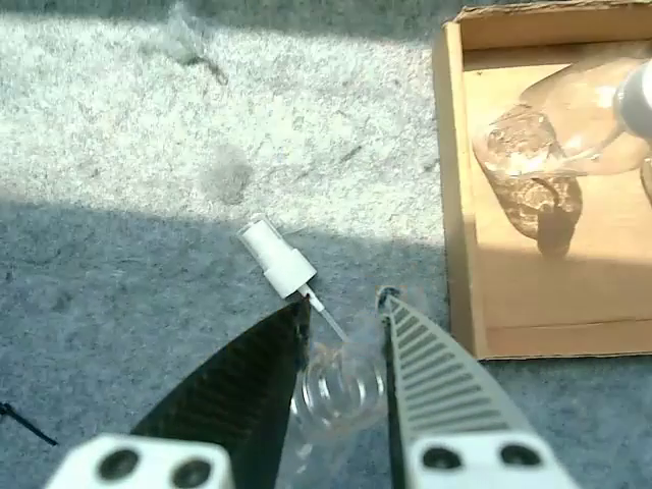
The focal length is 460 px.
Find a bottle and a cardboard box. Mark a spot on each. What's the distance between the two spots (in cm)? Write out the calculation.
Bottle: pixel (581, 122), depth ≈ 23.4 cm
Cardboard box: pixel (522, 305), depth ≈ 24.6 cm
Offset across the image ≈ 9.7 cm
Depth offset = 24.6 - 23.4 = 1.2 cm
Distance = √(offset across the image² + depth offset²) = √(9.7² + 1.2²) = 9.8 cm
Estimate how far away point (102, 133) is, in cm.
23.8
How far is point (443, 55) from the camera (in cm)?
20.8
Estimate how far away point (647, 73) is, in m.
0.23
